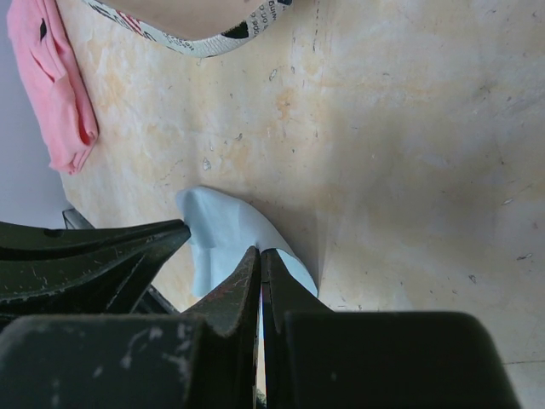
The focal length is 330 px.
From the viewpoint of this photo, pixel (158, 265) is 22.5 centimeters away.
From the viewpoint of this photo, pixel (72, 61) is 36.2 centimeters away.
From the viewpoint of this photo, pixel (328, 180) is 14.8 centimeters away.
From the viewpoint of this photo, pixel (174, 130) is 24.2 centimeters away.
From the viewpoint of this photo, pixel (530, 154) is 9.2 centimeters away.
